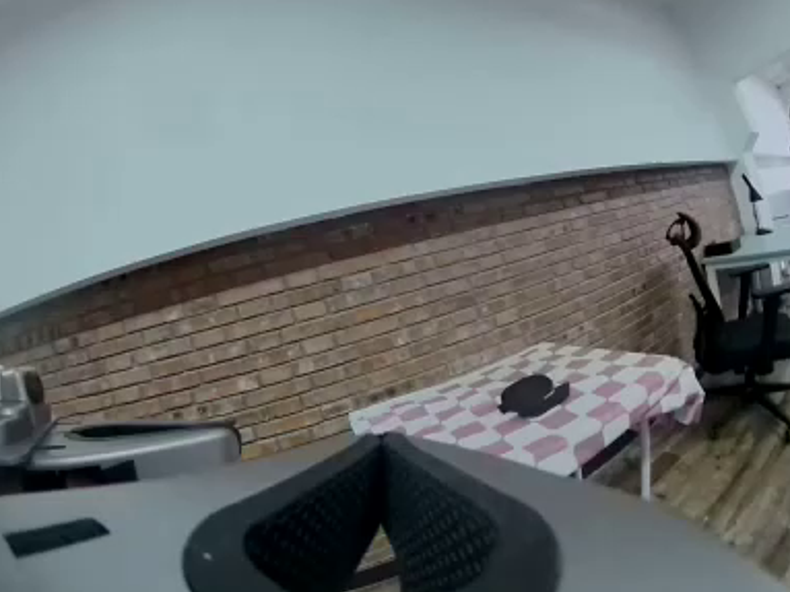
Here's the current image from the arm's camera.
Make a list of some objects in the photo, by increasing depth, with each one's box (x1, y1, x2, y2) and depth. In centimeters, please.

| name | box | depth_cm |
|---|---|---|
| pink checkered tablecloth | [351, 342, 703, 476] | 64.7 |
| black round object | [499, 373, 569, 419] | 75.0 |

